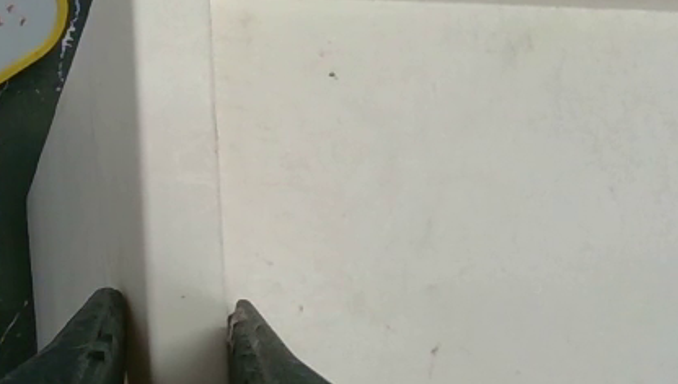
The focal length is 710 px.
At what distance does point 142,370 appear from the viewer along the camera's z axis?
0.115 m

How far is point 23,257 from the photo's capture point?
35.0 centimetres

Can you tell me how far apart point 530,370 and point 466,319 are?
2.2cm

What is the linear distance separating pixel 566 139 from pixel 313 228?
0.256 feet

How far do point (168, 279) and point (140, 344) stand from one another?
1.3cm

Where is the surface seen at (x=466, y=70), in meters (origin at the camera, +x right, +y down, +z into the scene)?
(0.032, -0.031, 0.197)

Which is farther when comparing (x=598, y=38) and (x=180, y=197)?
(x=598, y=38)

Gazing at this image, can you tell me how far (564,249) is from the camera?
0.202 metres

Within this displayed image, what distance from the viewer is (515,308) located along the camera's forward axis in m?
0.193

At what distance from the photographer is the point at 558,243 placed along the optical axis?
7.94 inches

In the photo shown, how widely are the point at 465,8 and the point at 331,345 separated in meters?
0.096

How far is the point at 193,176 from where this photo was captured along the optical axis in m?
0.120

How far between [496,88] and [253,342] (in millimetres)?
115

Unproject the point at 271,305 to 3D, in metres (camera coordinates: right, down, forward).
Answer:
(-0.016, 0.027, 0.165)

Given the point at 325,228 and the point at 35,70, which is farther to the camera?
the point at 35,70

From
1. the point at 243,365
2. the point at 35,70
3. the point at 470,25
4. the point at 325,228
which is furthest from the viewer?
the point at 35,70

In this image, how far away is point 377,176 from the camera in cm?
18.2

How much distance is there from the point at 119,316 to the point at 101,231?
0.090 feet

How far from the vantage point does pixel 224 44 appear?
170 mm

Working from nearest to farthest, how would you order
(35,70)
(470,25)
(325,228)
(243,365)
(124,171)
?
(243,365) → (124,171) → (325,228) → (470,25) → (35,70)

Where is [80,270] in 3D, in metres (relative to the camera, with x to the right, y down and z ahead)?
(-0.066, 0.020, 0.171)

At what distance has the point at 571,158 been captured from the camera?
207mm

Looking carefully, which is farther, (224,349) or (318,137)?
(318,137)
